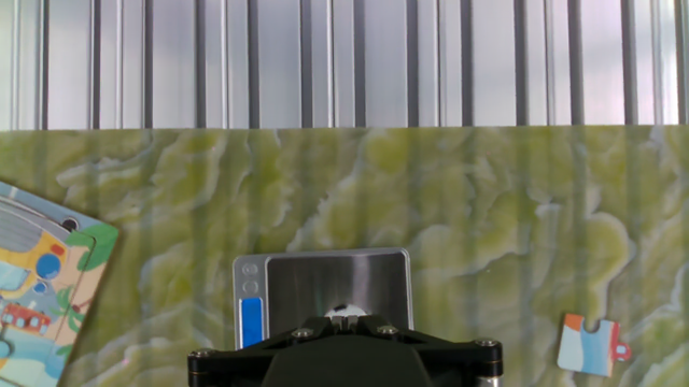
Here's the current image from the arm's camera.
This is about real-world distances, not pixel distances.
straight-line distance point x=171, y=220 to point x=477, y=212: 232 millimetres
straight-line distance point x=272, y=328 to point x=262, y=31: 224 millimetres
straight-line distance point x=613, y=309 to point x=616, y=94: 162 millimetres
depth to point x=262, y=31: 374 millimetres
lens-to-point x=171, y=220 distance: 371 millimetres
